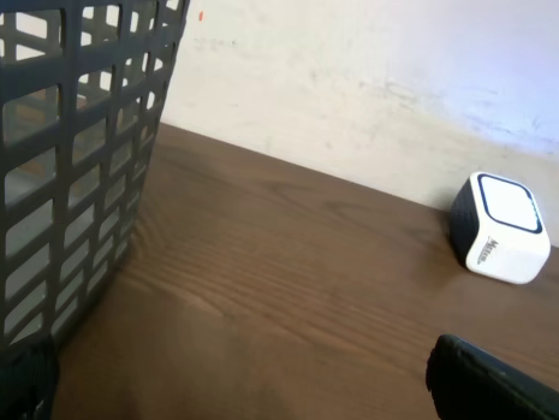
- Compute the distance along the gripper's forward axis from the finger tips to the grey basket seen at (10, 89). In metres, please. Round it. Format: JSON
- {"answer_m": 0.04}
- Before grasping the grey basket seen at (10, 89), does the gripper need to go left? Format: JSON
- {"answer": true}
